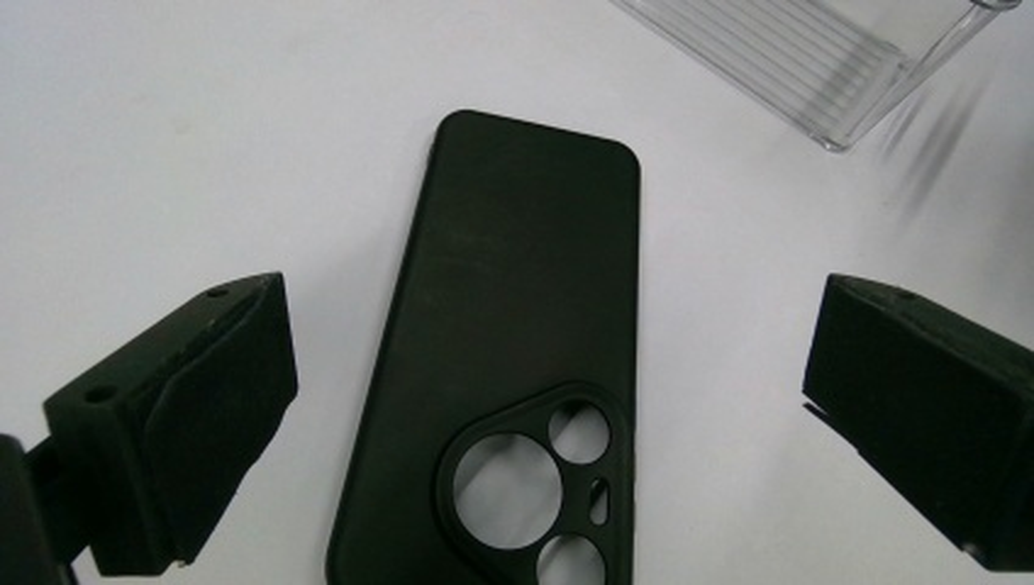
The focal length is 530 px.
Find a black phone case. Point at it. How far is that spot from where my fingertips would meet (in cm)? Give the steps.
Where the fingertips would meet: at (564, 302), depth ~ 11.2 cm
Black phone case: at (508, 344), depth ~ 16.0 cm
Forward = object depth - fingertip depth = 16.0 - 11.2 = 4.8 cm
Right of the fingertips ~ -1.2 cm
Down from the fingertips ~ 1.4 cm
Straight-line distance = sqrt(forward**2 + right**2 + down**2) = sqrt(4.8**2 + (-1.2)**2 + 1.4**2) = 5.1 cm
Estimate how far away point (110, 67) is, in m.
0.195
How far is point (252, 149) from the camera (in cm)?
18.9
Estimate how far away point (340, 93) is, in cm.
20.6
